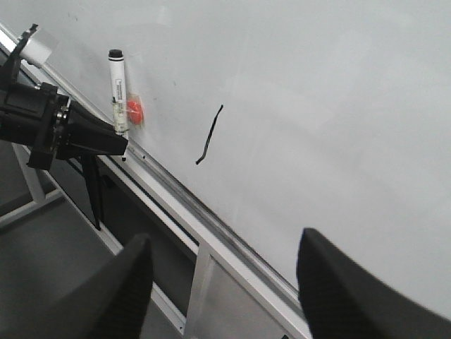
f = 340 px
Input: tool tip to the whiteboard at (x=331, y=140), distance please
Output: roughly 14.0 centimetres
